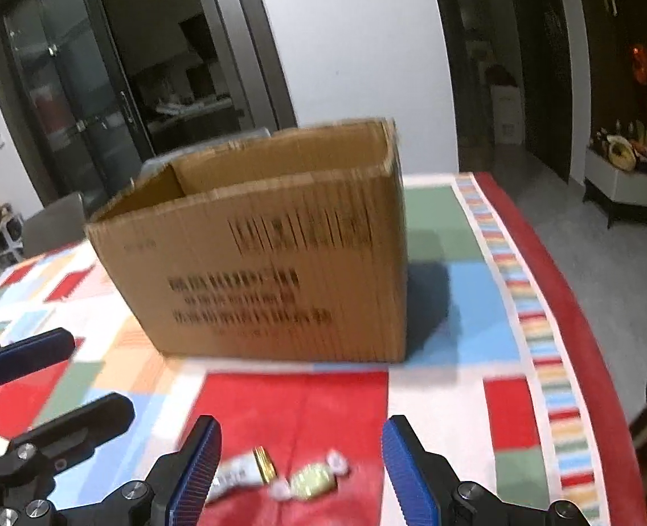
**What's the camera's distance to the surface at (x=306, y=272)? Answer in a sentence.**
Its depth is about 0.21 m.

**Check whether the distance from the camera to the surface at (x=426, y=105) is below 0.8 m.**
No.

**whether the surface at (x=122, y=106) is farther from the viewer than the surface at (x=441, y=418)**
Yes.

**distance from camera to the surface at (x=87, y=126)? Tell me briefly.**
Around 1.43 m.

